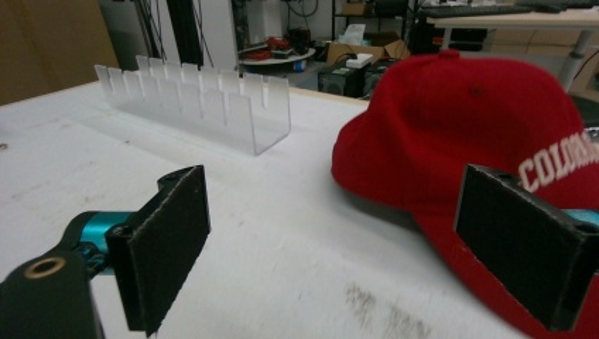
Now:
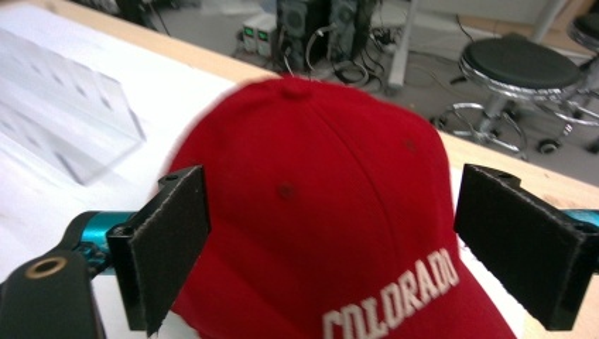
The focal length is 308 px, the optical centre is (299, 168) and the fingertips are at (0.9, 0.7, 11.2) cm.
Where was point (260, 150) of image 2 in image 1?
[445, 77]
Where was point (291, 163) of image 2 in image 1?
[472, 78]
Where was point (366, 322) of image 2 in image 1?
[553, 163]
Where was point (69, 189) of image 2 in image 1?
[247, 159]
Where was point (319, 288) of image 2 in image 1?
[511, 148]
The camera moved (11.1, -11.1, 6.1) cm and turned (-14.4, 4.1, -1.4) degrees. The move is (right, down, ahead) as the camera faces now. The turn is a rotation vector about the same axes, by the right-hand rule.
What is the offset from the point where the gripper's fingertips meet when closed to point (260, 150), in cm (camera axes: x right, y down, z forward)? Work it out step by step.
Same point in image 1: (445, 77)
Lens distortion: small
With the camera's turn undone = (445, 77) rotated by (14.4, -4.1, 1.4) degrees = (437, -7)
Parallax in x = 437 − 260 = 177 px
Pixels from centre = 437 − 299 = 138 px
Depth = (focal length × move right − pixels from centre × move ahead) / parallax = (308 × 11.1 − 138 × 6.1) / 177 = (3418.8 − 841.8) / 177 = 2577 / 177 = 14.6 cm
Right of the camera = (x − centre x) × depth / focal length = (260 − 299) × 14.6 / 308 = -1.8 cm
Down from the camera = (y − centre y) × depth / focal length = (150 − 168) × 14.6 / 308 = -0.9 cm
Offset = (right, down, depth) − fingertips = (-1.8, -0.9, 14.6) − (0.9, 0.7, 11.2) = (-2.7, -1.6, 3.4) cm
Between the fingers? no
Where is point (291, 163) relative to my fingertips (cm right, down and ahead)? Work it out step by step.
Same point in image 1: (472, 78)
Lens distortion: small
With the camera's turn undone = (472, 78) rotated by (14.4, -4.1, 1.4) degrees = (464, -4)
Parallax in x = 464 − 291 = 173 px
Pixels from centre = 464 − 299 = 165 px
Depth = (focal length × move right − pixels from centre × move ahead) / parallax = (308 × 11.1 − 165 × 6.1) / 173 = (3418.8 − 1006.5) / 173 = 2412.3 / 173 = 13.9 cm
Right of the camera = (x − centre x) × depth / focal length = (291 − 299) × 13.9 / 308 = -0.4 cm
Down from the camera = (y − centre y) × depth / focal length = (163 − 168) × 13.9 / 308 = -0.2 cm
Offset = (right, down, depth) − fingertips = (-0.4, -0.2, 13.9) − (0.9, 0.7, 11.2) = (-1.3, -0.9, 2.7) cm
Between the fingers? no
